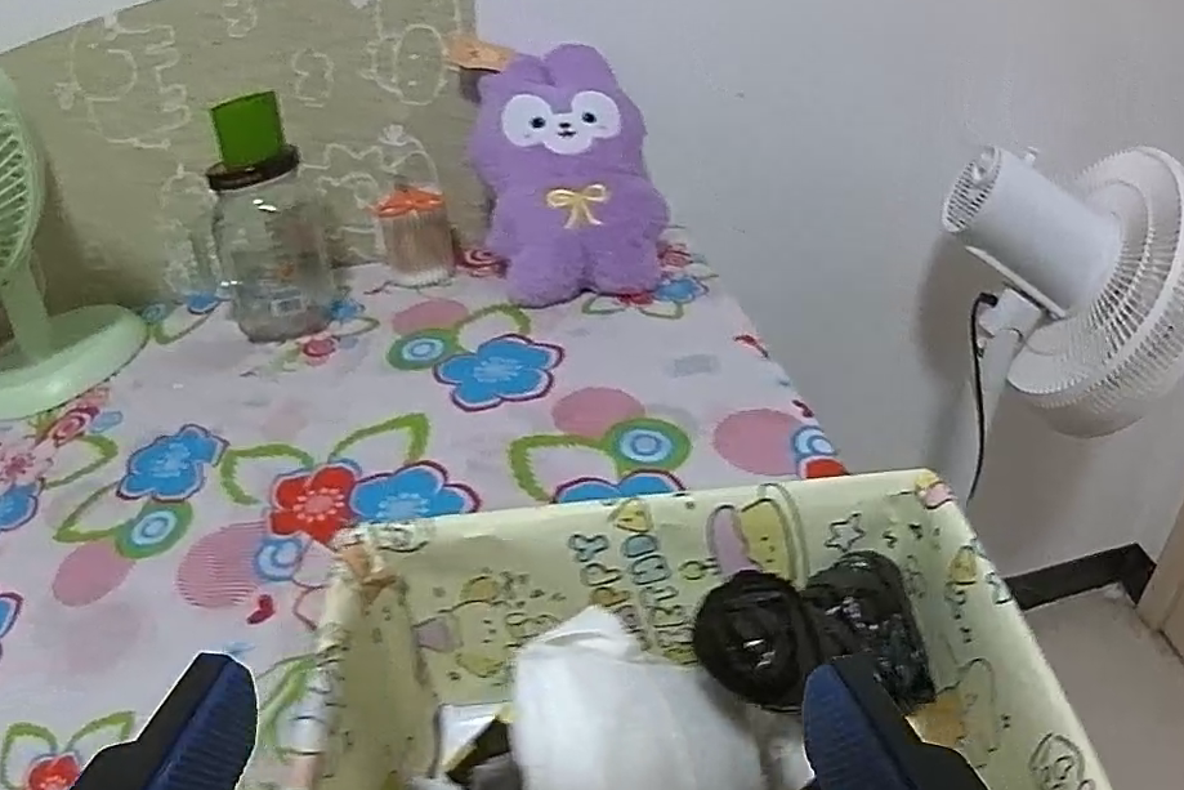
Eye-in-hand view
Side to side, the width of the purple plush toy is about 0.12 m.
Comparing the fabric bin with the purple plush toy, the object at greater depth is the purple plush toy.
